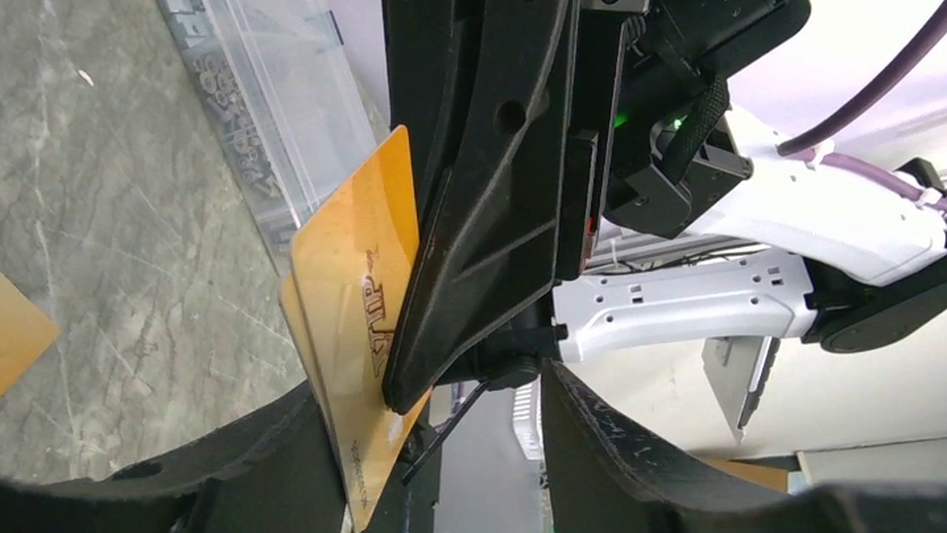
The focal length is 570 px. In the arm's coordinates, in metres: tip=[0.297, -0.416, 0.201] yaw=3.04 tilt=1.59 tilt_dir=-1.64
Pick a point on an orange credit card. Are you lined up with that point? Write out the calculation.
Orange credit card: at (355, 246)
Spot straight below the gripper: (426, 375)
Error right in the picture ≈ -0.047 m
Error up in the picture ≈ 0.000 m
Picture right, in the arm's axes = (cos(yaw), sin(yaw)) = (cos(3.04), sin(3.04)) = (-0.995, 0.101)
Picture up, in the arm's axes = (-sin(yaw), cos(yaw)) = (-0.101, -0.995)
Move = error right × picture right + error up × picture up = -0.047 × (-0.995, 0.101) + 0.000 × (-0.101, -0.995) = (0.047, -0.005) m
Target = tip + move = (0.297, -0.416) + (0.047, -0.005) = (0.344, -0.421) m
Distance to move = √(0.047² + (-0.005)²) = 0.047 m
Lined up (within 0.02 m)? 0.047 ≥ 0.02, so no
